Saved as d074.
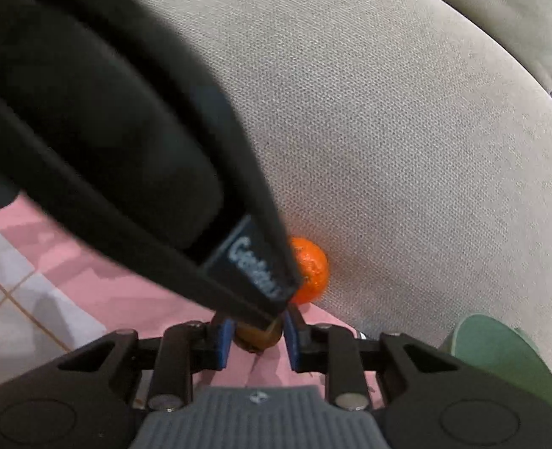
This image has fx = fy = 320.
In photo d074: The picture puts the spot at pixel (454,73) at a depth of 182 mm.
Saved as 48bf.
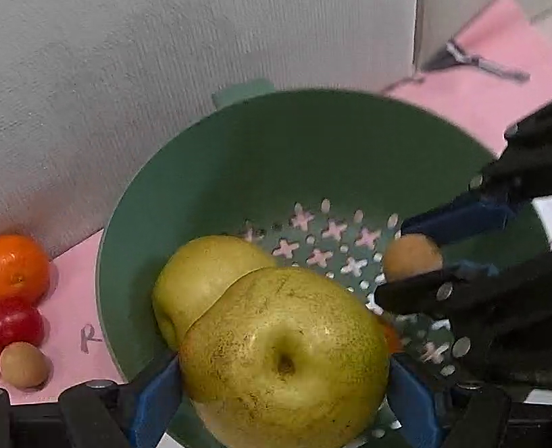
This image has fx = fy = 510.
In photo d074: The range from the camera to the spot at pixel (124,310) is 124 mm.
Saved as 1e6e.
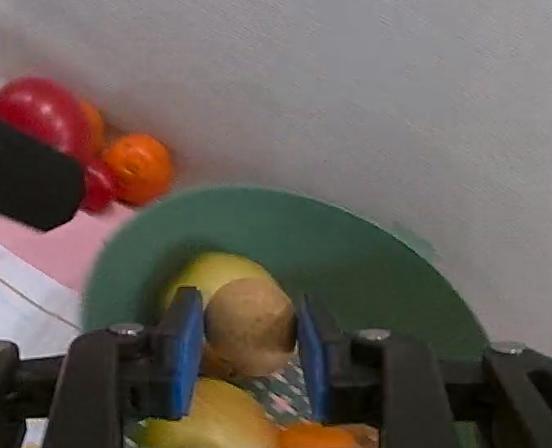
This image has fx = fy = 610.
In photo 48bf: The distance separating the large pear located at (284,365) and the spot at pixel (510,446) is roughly 57 mm.
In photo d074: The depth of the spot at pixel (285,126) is 197 mm.
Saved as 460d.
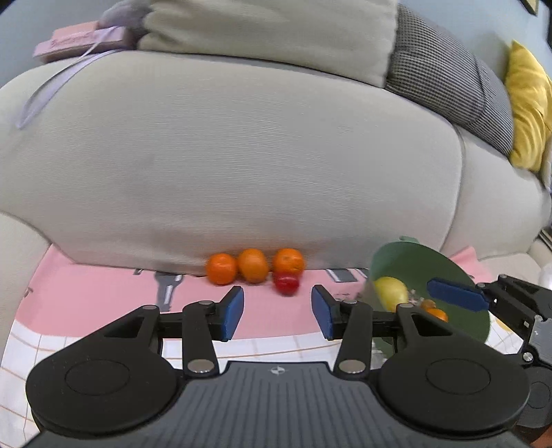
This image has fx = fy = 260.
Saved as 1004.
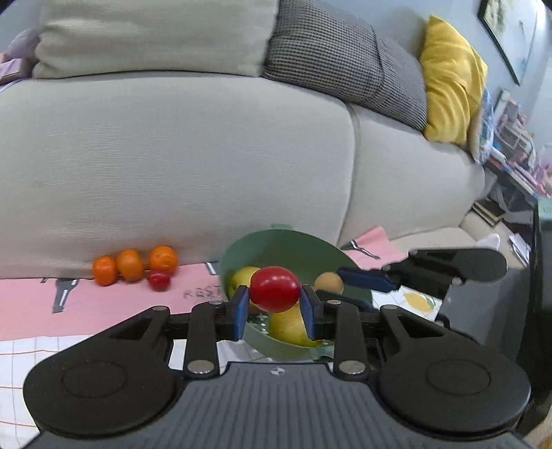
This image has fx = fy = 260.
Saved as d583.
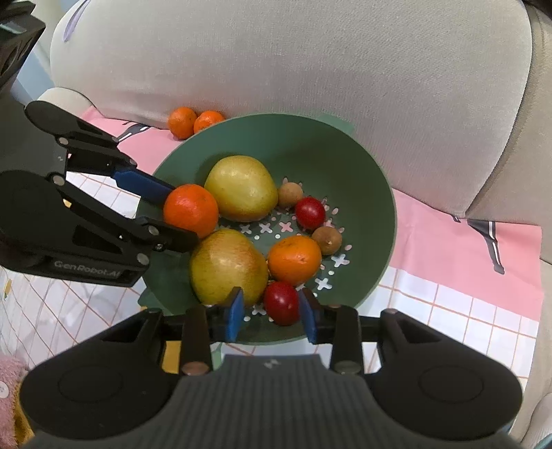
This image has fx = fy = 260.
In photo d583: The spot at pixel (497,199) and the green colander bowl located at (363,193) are 197 mm apart.
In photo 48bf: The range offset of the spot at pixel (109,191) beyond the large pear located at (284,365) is 175 mm.
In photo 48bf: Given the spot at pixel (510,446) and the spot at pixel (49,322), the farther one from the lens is the spot at pixel (49,322).
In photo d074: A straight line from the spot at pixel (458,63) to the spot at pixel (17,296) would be 292 mm long.
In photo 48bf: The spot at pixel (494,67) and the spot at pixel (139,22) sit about 283 mm from each other.
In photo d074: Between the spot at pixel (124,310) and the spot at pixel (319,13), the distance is 214 mm.
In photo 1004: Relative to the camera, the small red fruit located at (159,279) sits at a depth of 309 mm.
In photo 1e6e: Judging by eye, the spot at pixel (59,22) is 376 mm from the camera.
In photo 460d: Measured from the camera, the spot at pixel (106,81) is 220 mm away.
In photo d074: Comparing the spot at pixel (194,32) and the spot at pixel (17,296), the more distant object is the spot at pixel (194,32).
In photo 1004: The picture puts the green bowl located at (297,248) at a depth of 374 mm.
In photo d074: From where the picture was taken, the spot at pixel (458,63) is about 182 mm away.
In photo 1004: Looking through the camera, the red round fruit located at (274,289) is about 142 mm away.
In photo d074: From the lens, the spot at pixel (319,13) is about 182 mm away.
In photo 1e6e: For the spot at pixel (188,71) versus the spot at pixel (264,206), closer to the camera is the spot at pixel (264,206).
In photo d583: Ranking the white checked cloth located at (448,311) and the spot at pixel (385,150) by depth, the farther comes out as the spot at pixel (385,150).
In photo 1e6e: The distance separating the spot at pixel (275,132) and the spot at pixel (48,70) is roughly 165 mm.
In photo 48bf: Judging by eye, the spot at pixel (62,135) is 258 mm from the camera.
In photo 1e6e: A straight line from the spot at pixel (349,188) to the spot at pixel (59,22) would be 220 mm long.
